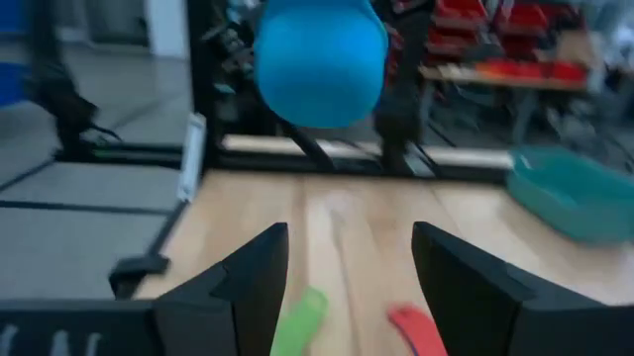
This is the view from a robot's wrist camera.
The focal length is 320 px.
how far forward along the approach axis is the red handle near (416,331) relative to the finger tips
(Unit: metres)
Roughly 0.146 m ahead of the tips.
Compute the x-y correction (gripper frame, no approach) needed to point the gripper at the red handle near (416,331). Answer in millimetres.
Move the gripper 85 mm right and 196 mm down.
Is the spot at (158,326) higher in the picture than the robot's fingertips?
No.
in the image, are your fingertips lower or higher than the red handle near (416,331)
The fingertips are higher in the image.
